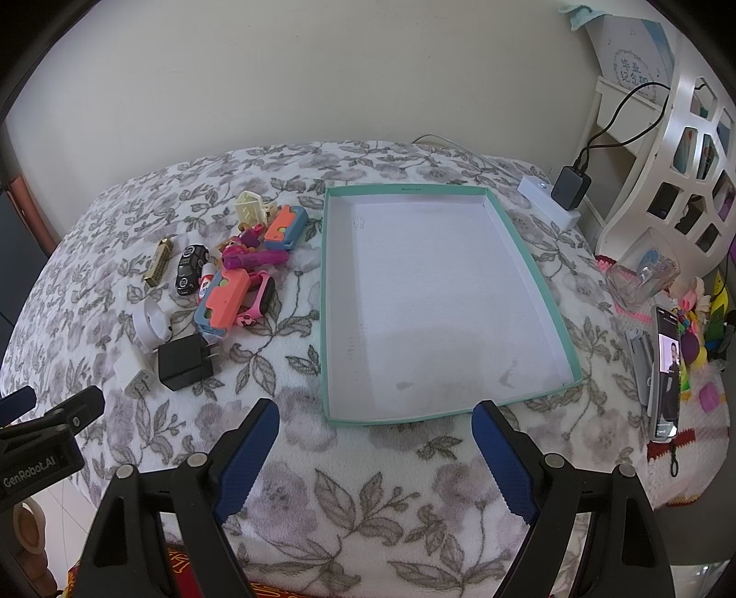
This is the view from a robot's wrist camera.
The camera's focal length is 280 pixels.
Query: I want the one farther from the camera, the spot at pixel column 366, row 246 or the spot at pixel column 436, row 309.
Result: the spot at pixel column 366, row 246
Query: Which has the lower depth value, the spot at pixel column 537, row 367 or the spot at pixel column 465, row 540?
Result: the spot at pixel column 465, row 540
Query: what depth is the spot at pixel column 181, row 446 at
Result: 202 millimetres
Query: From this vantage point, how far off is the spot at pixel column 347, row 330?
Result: 267 millimetres
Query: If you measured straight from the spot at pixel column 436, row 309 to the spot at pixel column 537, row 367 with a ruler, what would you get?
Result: 119 millimetres
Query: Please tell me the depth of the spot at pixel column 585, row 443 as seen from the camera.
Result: 202 millimetres
